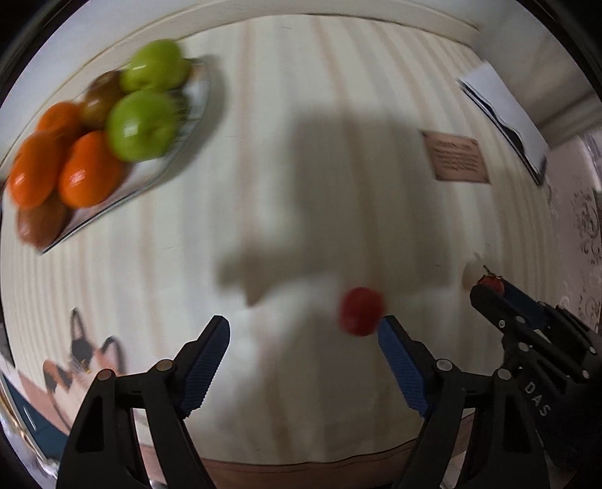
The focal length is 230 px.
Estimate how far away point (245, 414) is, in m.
0.141
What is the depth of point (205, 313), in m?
0.145
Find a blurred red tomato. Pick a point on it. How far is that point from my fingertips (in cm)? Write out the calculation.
Where the fingertips would meet: pixel (302, 315), depth ≈ 13.1 cm
Blurred red tomato: pixel (360, 310), depth ≈ 12.9 cm
Forward = object depth − fingertip depth = 12.9 − 13.1 = -0.2 cm
Right of the fingertips ≈ 3.4 cm
Down from the fingertips ≈ -0.2 cm
Distance = √(forward² + right² + down²) = √((-0.2)² + 3.4² + (-0.2)²) = 3.4 cm
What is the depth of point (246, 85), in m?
0.155
